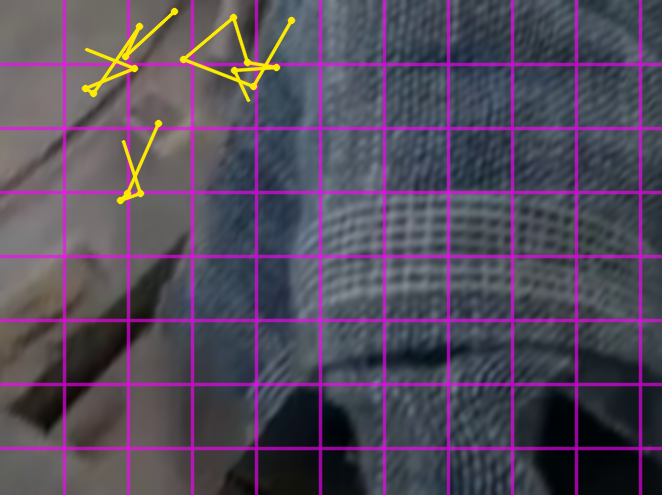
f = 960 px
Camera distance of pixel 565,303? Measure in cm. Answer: 8.7
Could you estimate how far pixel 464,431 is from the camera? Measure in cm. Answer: 7.8
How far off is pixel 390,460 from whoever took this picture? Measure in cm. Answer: 7.9
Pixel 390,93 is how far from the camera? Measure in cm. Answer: 9.4
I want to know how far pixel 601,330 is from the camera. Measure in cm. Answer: 8.8
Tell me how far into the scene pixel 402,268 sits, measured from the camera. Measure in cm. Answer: 8.8
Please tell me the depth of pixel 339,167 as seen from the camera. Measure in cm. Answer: 9.4
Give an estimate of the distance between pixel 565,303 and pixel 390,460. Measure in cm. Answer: 2.2
